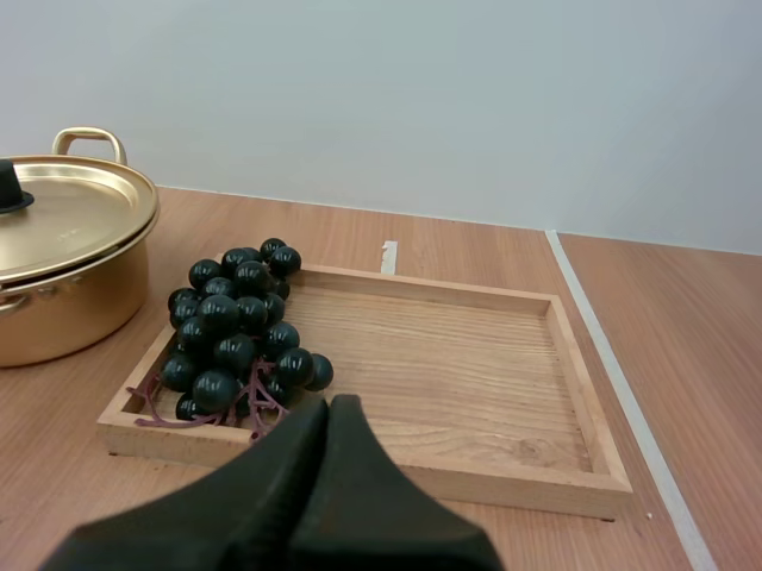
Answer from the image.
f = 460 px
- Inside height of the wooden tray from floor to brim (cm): 1.6 centimeters
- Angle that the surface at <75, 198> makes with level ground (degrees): 11°
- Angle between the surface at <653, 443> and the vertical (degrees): 90°
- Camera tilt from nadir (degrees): 55°
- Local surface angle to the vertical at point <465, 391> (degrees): 90°
